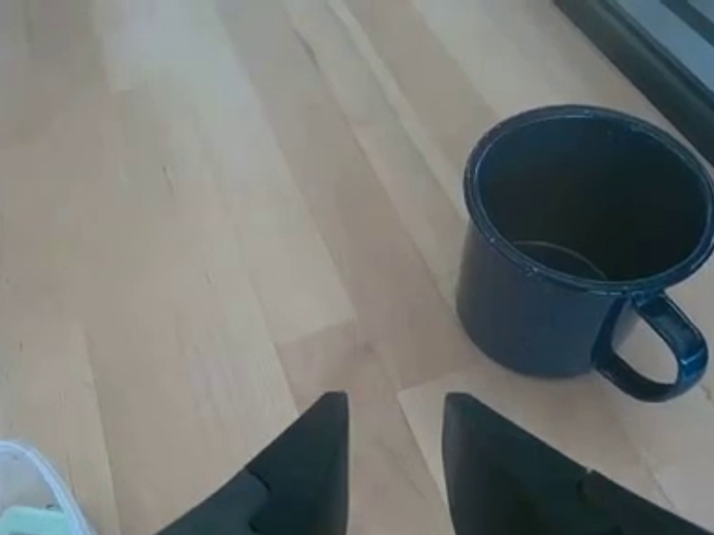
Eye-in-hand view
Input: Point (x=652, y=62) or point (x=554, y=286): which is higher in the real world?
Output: point (x=554, y=286)
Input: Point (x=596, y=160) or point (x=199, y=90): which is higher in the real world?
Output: point (x=596, y=160)
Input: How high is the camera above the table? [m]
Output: 0.276m
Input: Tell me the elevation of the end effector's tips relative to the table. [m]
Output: 0.172m
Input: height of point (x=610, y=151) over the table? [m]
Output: 0.074m
